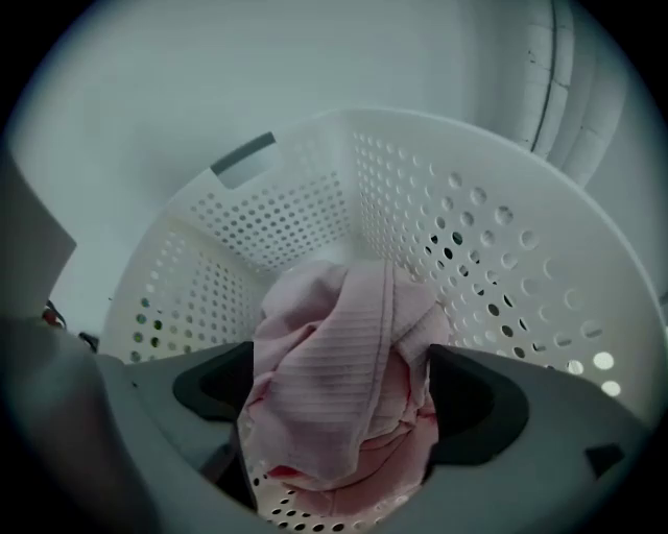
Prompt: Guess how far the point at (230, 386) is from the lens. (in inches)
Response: Approximately 2.0 in

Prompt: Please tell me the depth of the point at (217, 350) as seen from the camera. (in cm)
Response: Approximately 5.3 cm

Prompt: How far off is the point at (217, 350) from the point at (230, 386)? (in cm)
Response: Approximately 1.6 cm

